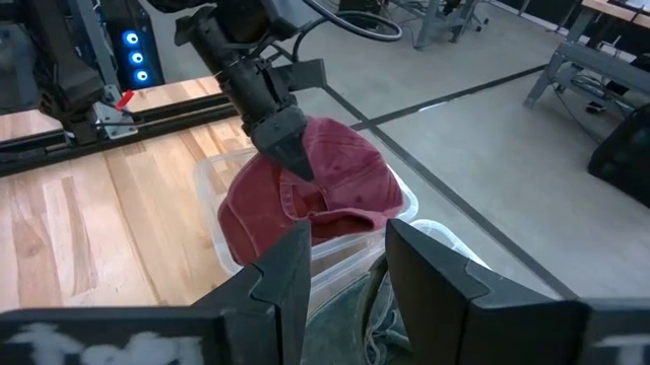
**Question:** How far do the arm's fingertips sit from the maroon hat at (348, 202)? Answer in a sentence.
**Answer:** It's 27.8 cm.

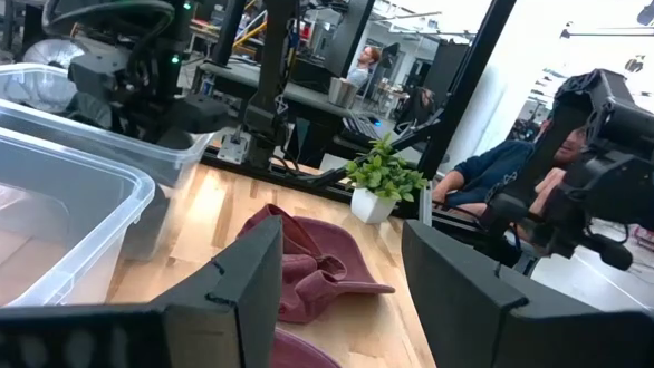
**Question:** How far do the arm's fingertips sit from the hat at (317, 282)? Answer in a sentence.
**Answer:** It's 30.1 cm.

